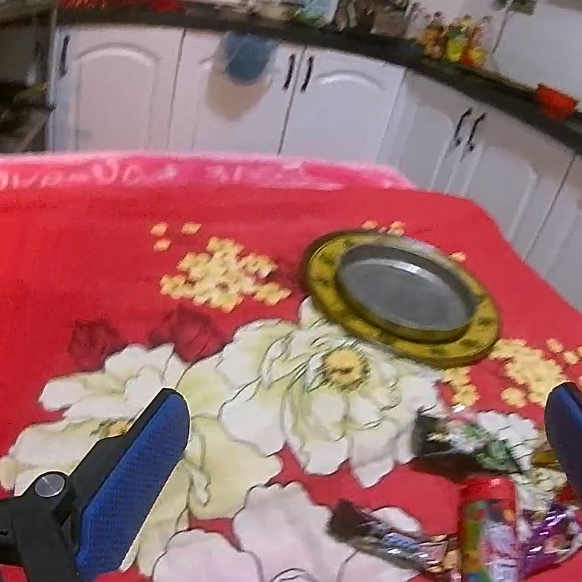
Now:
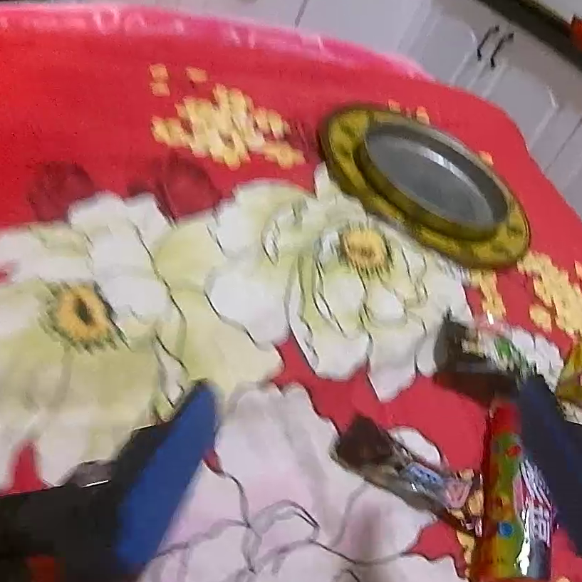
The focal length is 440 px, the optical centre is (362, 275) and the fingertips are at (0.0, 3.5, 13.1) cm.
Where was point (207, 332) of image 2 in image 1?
[222, 449]
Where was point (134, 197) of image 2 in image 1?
[155, 347]
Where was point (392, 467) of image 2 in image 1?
[374, 537]
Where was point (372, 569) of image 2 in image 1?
out of view
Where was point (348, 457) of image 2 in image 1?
[339, 533]
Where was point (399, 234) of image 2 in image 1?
[374, 349]
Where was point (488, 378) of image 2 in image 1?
[457, 460]
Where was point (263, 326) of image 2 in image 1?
[264, 440]
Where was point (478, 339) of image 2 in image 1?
[446, 429]
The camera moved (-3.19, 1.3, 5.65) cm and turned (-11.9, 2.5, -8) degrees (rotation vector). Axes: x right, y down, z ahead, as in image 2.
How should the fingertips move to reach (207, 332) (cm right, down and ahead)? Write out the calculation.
In image 1: (222, 449)
Lens distortion: too large to triangulate
Depth by eye ~ 17.5 cm
Right of the camera ~ -6.5 cm
Down from the camera ~ 2.4 cm
Offset = (right, down, depth) - fingertips = (-6.5, 2.4, 17.5) - (0.0, 3.5, 13.1) = (-6.5, -1.1, 4.4) cm
Between the fingers? no
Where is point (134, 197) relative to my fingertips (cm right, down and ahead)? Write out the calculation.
In image 1: (155, 347)
Lens distortion: too large to triangulate
Depth by eye ~ 21.0 cm
Right of the camera ~ -12.2 cm
Down from the camera ~ -4.1 cm
Offset = (right, down, depth) - fingertips = (-12.2, -4.1, 21.0) - (0.0, 3.5, 13.1) = (-12.2, -7.6, 7.9) cm
Between the fingers? no
